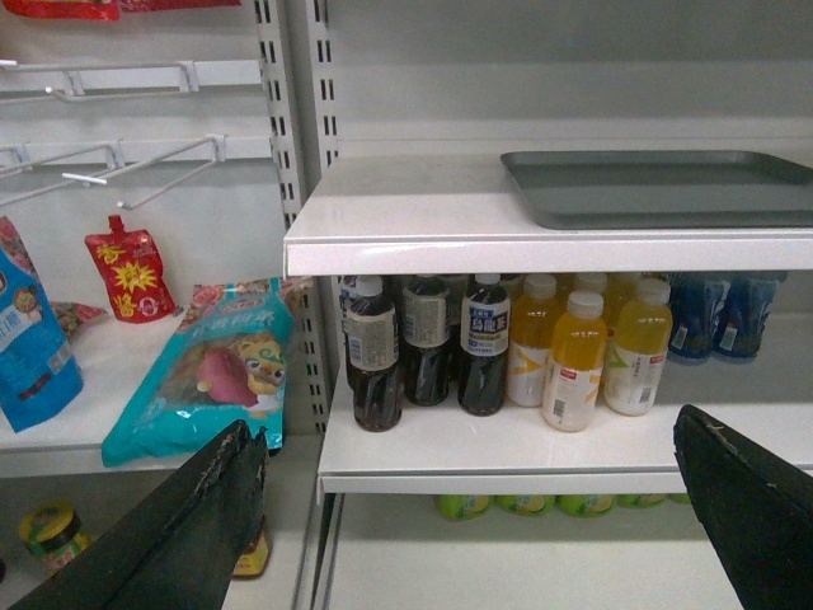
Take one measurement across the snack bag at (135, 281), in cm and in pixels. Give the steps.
Real span ≈ 17.8 cm
Endpoints: (109, 216), (151, 321)
Apparent span = √((151 − 109)² + (321 − 216)²) = 113 px
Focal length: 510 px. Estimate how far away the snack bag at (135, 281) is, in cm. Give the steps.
Distance = focal length × real span / apparent span = 510 × 17.8 / 113 = 80.3 cm
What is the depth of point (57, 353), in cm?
66.1
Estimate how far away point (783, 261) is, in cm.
47.6
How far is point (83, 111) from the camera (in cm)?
74.0
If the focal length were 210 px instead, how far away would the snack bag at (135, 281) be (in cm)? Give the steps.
Distance = focal length × real span / apparent span = 210 × 17.8 / 113 = 33.1 cm
